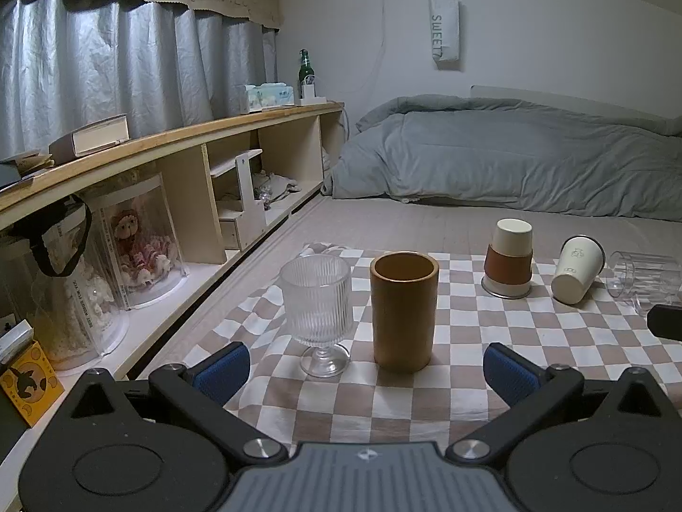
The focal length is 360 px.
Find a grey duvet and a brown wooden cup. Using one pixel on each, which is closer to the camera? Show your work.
Grey duvet: at (518, 155), depth ~ 111.1 cm
Brown wooden cup: at (410, 322), depth ~ 35.5 cm
Depths: 35.5 < 111.1
Closer to the camera: brown wooden cup
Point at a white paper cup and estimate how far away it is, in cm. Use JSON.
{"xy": [582, 257], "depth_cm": 48.0}
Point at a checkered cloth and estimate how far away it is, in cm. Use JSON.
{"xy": [439, 403], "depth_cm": 34.3}
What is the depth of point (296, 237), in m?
0.87
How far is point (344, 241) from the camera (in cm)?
86.6
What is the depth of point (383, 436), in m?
0.32
